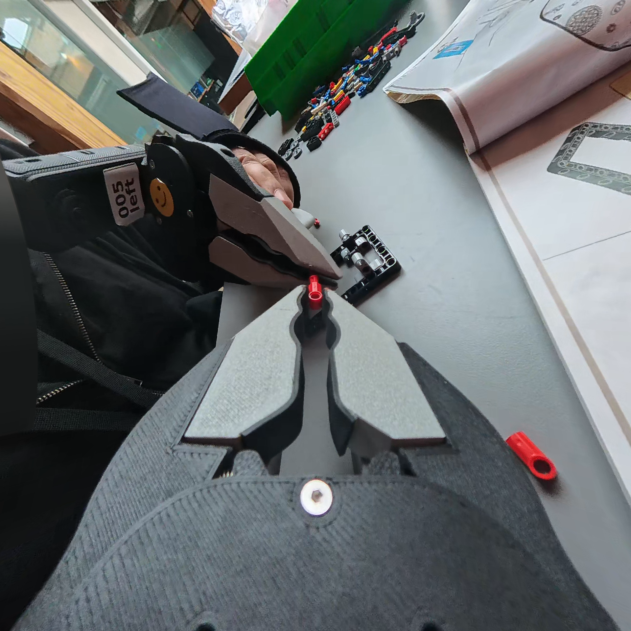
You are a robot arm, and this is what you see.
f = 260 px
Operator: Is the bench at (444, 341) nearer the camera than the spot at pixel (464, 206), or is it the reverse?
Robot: The bench at (444, 341)
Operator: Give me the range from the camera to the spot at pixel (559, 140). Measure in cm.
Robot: 14.5cm
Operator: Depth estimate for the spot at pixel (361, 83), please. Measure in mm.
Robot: 358mm
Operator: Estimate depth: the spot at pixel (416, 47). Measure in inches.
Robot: 12.3in
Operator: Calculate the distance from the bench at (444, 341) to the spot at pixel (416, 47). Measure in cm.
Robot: 37.5cm
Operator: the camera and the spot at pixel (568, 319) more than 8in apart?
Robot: Nope
